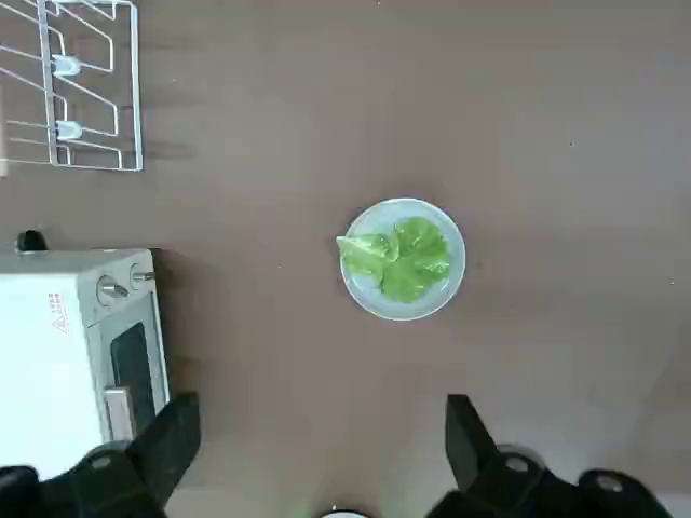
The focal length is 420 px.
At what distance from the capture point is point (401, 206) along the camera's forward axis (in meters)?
0.615

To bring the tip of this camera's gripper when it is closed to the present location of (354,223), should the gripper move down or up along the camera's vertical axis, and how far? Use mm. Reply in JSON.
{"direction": "up", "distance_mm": 111}

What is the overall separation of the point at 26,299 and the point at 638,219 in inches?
31.93

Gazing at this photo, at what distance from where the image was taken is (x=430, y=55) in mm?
583

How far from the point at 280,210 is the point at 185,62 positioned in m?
0.250

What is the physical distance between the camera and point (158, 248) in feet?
2.134

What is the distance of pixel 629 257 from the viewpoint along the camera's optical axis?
2.067 feet

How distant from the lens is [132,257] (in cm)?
57.3

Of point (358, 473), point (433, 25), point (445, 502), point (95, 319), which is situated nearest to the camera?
point (445, 502)

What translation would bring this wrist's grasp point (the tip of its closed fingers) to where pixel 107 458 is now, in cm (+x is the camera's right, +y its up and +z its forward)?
(-4.8, 0.5, -5.8)

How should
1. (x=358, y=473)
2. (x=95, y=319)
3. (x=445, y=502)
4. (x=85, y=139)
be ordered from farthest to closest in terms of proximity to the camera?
(x=358, y=473) → (x=85, y=139) → (x=95, y=319) → (x=445, y=502)

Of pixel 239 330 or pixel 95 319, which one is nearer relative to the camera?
pixel 95 319

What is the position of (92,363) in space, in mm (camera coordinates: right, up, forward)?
(-295, -114, 481)

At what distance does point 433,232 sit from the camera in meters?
0.618

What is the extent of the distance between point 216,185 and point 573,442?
715mm

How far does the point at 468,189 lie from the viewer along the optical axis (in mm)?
618

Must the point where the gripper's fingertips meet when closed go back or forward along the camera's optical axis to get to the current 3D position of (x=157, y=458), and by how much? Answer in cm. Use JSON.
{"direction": "back", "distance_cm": 4.6}

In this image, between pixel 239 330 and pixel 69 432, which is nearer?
pixel 69 432

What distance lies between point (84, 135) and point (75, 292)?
0.957ft

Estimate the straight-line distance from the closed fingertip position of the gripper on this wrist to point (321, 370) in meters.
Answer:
0.542

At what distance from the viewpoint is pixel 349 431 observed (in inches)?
27.72

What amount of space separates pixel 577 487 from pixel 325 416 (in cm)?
64.3

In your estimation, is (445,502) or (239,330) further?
(239,330)

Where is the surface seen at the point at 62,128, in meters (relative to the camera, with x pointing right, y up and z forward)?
(-0.322, 0.154, 0.468)

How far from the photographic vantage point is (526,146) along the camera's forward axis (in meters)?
0.603

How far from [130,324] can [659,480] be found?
88.2cm

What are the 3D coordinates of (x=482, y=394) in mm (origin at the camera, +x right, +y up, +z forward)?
(220, -212, 683)
